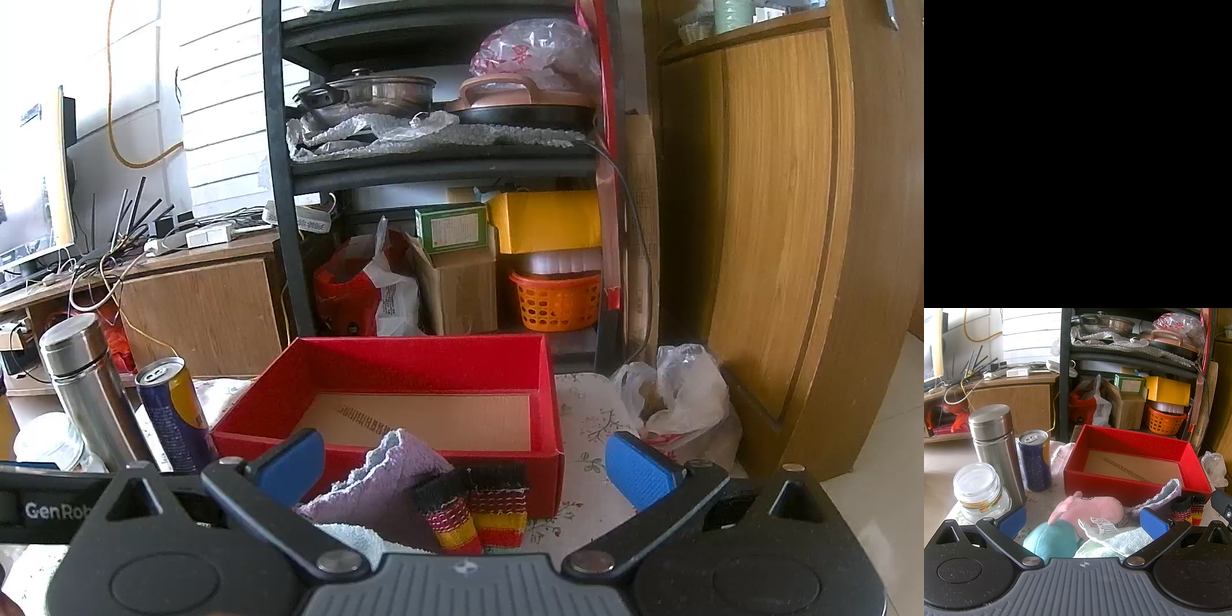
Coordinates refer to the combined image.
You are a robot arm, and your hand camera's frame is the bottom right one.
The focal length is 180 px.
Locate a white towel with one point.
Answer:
(1120, 542)

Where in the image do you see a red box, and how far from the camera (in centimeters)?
(1132,485), 28.7 centimeters

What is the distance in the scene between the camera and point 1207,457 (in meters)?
0.599

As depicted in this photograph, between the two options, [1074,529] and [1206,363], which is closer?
[1074,529]

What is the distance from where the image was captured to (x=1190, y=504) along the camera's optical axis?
22.9cm

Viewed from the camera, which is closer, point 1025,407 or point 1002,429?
point 1002,429

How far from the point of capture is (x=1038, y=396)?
0.667 meters

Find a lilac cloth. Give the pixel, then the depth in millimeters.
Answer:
(1163, 494), 237 millimeters

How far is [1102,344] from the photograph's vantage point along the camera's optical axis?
52.9 centimetres

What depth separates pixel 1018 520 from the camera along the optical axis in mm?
118

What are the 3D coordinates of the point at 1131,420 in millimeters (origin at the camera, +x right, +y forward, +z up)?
(250, 802, 199)

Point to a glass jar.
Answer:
(978, 490)

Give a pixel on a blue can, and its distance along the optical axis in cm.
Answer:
(1035, 459), 29.8 cm

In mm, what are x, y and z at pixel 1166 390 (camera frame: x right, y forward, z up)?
(377, 649, 314)

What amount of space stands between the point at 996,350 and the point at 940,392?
1.447 feet

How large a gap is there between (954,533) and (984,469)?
0.485 feet

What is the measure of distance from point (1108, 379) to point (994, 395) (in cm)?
54.4

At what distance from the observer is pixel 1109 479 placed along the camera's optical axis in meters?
0.291

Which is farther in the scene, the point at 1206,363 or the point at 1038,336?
the point at 1038,336

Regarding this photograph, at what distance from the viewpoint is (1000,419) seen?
209mm

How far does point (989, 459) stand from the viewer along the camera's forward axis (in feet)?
0.752

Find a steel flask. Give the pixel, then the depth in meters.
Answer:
(997, 445), 0.222 meters

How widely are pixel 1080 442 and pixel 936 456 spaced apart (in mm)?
1043
